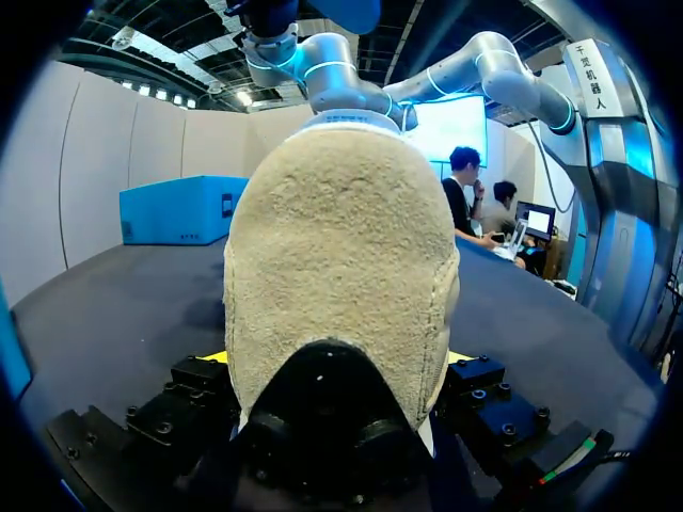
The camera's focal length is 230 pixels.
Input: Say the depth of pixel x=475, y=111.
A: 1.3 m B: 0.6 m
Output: A: 1.3 m
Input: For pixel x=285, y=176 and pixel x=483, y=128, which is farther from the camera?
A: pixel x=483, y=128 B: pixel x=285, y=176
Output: A: pixel x=483, y=128
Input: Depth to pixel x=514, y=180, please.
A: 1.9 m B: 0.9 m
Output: A: 1.9 m
